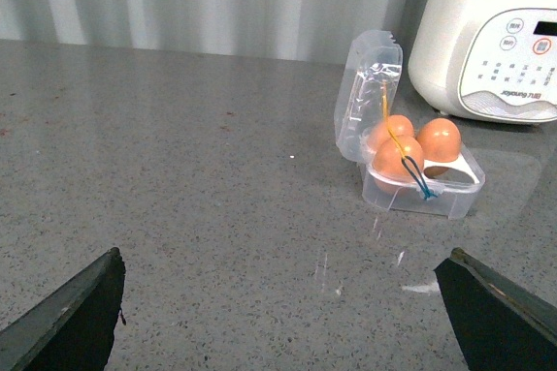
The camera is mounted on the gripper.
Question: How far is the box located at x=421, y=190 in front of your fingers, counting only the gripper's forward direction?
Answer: 7.7 in

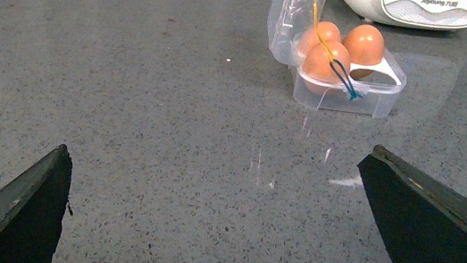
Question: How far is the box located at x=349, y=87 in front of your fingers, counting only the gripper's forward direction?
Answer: 7.8 in

